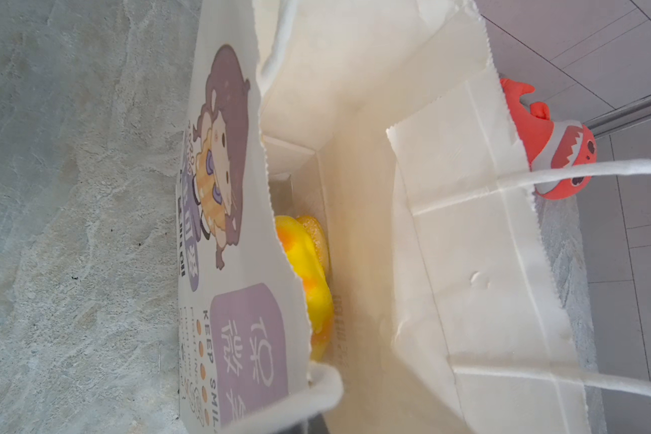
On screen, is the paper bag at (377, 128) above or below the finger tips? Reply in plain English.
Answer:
In the image, the paper bag at (377, 128) is above the finger tips.
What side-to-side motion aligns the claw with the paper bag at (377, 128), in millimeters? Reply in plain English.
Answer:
Taken left-right from the claw, the paper bag at (377, 128) is located 60 mm right.
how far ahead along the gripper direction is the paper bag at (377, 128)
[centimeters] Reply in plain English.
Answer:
Along the gripper's pointing direction, the paper bag at (377, 128) lies ahead of the fingertips by 18.2 cm.
